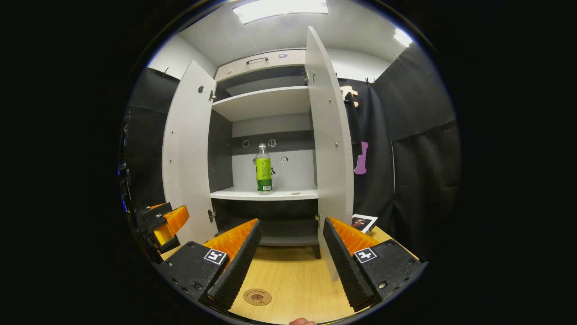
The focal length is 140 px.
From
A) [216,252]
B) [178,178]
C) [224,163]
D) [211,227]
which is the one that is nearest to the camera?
[216,252]

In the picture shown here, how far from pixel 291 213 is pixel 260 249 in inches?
11.42

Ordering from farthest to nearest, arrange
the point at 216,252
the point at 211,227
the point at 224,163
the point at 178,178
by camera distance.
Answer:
the point at 224,163, the point at 211,227, the point at 178,178, the point at 216,252

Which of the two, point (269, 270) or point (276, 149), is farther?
point (276, 149)

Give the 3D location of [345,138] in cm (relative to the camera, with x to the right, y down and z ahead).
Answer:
(8.9, -6.1, 19.4)

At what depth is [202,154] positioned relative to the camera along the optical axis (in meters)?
0.479

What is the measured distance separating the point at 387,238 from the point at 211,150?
37.18 inches

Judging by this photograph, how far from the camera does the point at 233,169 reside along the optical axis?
0.765 m

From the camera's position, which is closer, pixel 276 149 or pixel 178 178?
pixel 178 178

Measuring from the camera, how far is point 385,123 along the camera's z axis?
2.815ft

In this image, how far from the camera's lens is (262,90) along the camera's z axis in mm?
444

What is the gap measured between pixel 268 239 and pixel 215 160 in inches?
18.50

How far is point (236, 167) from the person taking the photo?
2.499 feet

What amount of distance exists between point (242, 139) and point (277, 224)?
1.836 ft

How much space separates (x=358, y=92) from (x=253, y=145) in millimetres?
1030

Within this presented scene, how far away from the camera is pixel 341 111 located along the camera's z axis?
19.1 cm

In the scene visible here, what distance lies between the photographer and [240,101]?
1.614 ft

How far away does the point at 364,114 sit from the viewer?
2.863ft

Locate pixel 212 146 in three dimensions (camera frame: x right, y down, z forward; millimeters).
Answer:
(-356, -145, 551)

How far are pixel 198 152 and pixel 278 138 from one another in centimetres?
43.0

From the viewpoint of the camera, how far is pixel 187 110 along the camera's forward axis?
32.7 cm

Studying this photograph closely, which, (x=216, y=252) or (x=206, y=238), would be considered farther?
(x=206, y=238)

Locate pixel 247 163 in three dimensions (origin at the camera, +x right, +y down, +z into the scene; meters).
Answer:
(-0.234, -0.063, 0.753)
